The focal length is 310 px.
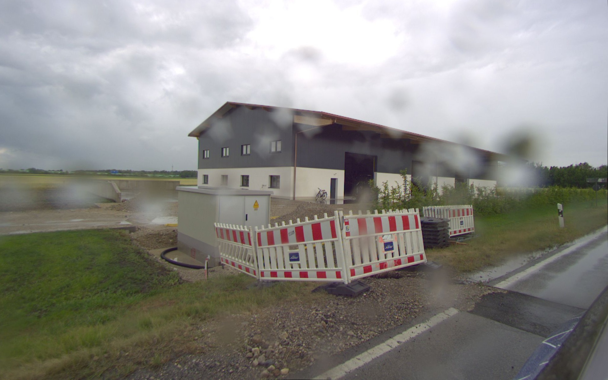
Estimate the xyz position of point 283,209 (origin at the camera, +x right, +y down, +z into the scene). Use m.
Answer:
(-1.05, 1.46, 20.55)

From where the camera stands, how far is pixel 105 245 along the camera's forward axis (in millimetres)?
8966

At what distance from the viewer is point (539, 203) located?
24927mm

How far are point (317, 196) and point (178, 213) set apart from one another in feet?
69.9

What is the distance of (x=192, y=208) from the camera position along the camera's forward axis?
10413 mm

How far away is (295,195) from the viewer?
2973 centimetres

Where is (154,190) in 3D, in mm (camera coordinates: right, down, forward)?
(-20002, 509, 43196)

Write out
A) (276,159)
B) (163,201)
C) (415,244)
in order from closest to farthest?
(415,244) < (163,201) < (276,159)

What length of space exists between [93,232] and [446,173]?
49709 millimetres

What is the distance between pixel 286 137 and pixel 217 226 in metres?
21.8

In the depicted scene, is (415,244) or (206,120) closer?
(415,244)

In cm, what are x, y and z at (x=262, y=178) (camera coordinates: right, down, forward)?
(-403, -81, 3327)

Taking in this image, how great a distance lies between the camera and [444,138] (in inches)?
1504

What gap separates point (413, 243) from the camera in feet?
33.2

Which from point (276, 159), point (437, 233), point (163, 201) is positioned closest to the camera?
point (437, 233)

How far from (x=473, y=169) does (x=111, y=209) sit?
57623mm

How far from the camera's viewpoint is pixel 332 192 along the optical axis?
1325 inches

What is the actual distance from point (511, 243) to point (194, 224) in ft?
29.9

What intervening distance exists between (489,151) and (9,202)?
6239 cm

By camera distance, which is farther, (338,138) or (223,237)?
(338,138)

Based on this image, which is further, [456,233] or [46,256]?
[456,233]

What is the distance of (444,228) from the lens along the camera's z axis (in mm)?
9372

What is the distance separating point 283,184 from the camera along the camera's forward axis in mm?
30361
